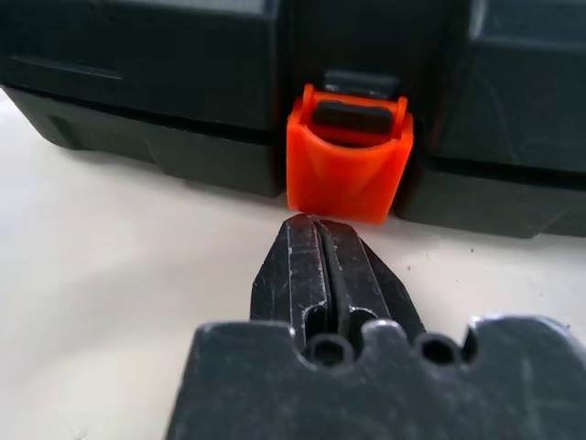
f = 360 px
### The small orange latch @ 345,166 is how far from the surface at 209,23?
About 38 mm

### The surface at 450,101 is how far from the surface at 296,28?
About 33 mm

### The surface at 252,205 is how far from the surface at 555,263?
About 85 mm

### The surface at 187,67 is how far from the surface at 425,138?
About 52 mm

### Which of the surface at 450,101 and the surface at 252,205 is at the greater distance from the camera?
The surface at 252,205

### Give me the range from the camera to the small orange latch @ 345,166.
About 76 mm

